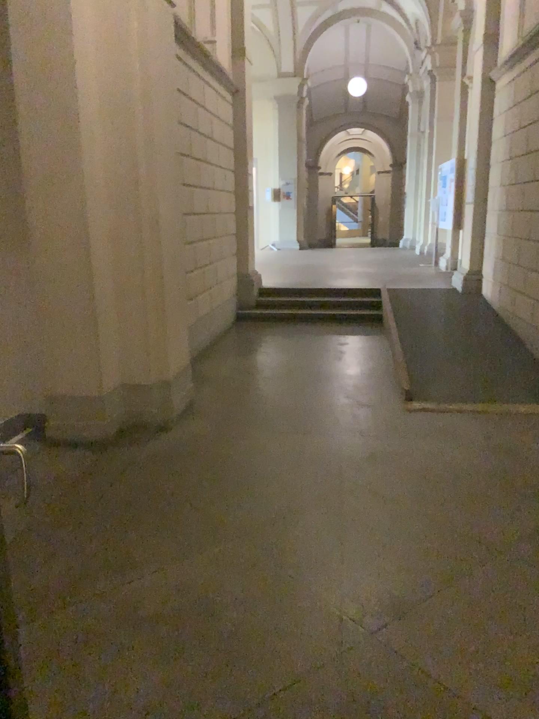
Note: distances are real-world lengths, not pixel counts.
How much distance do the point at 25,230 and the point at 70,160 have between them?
2.49 ft

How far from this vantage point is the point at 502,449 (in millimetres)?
3816

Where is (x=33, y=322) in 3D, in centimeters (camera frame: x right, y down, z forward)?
(-162, -20, 415)

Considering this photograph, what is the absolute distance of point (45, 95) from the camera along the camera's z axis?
11.5 feet

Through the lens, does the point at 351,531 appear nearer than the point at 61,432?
Yes

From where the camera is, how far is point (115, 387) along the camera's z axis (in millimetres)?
4055

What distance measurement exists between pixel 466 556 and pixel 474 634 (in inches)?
20.4

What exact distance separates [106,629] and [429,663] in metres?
1.14

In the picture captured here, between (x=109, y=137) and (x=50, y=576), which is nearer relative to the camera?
(x=50, y=576)

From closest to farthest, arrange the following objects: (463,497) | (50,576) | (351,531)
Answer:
(50,576)
(351,531)
(463,497)

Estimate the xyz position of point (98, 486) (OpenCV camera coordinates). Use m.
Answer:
(-0.94, 0.74, 3.33)

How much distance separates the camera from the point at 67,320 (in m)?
3.76

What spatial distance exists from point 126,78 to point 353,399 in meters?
2.84

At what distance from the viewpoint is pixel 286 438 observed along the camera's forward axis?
4074 millimetres

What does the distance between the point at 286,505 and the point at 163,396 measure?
148 centimetres

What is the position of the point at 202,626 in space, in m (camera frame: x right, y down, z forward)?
(-0.24, 1.01, 2.20)

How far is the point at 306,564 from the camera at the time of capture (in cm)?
258

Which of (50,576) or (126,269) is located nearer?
(50,576)

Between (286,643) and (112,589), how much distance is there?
748 millimetres

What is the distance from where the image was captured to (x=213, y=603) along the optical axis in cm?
232

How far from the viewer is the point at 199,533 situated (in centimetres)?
284

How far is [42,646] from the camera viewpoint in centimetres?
208

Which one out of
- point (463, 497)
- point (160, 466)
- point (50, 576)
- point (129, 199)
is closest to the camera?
point (50, 576)
